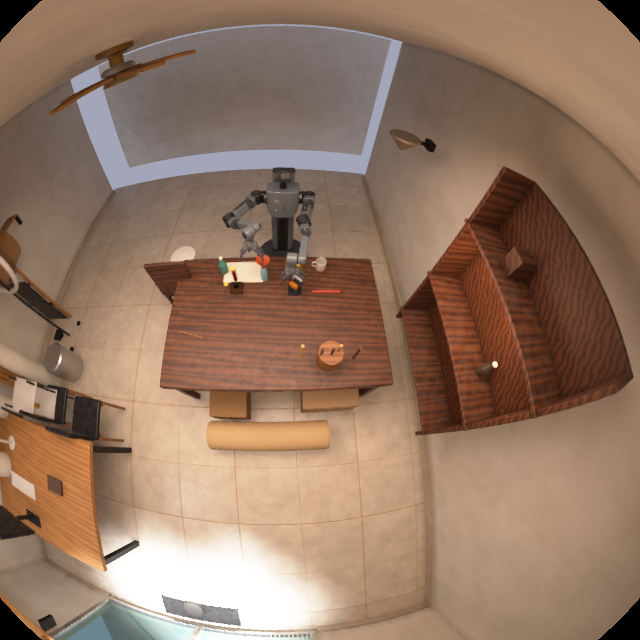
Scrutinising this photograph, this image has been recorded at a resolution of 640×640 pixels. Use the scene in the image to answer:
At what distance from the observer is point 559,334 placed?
2.615ft

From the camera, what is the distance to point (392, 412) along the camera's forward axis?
98.37 inches

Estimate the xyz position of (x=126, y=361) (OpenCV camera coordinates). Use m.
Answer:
(-2.250, 0.483, 2.353)

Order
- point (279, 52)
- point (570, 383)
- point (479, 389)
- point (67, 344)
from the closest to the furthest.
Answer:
1. point (570, 383)
2. point (479, 389)
3. point (67, 344)
4. point (279, 52)

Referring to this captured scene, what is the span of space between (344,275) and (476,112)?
1.875 metres

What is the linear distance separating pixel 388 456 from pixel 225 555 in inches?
78.20

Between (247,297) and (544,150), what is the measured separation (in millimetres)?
2383

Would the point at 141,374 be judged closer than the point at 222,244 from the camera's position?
Yes

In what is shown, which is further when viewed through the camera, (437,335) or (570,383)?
(437,335)

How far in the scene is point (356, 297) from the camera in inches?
84.92

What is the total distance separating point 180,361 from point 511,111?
3.003 meters

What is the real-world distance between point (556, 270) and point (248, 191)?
418.7 cm

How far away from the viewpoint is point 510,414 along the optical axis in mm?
988

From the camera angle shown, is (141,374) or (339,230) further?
(339,230)

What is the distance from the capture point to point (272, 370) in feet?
5.915

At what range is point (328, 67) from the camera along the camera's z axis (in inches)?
114.53

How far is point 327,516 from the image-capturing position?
1961 millimetres

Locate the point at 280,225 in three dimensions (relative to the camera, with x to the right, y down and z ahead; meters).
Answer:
(-0.419, -1.001, 2.562)

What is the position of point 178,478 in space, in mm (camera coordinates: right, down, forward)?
(-1408, 1577, 1929)

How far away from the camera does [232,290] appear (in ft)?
6.624

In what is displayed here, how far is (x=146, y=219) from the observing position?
3315 millimetres

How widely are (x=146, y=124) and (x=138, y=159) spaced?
3.115 feet

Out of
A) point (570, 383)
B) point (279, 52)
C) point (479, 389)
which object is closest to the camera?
point (570, 383)
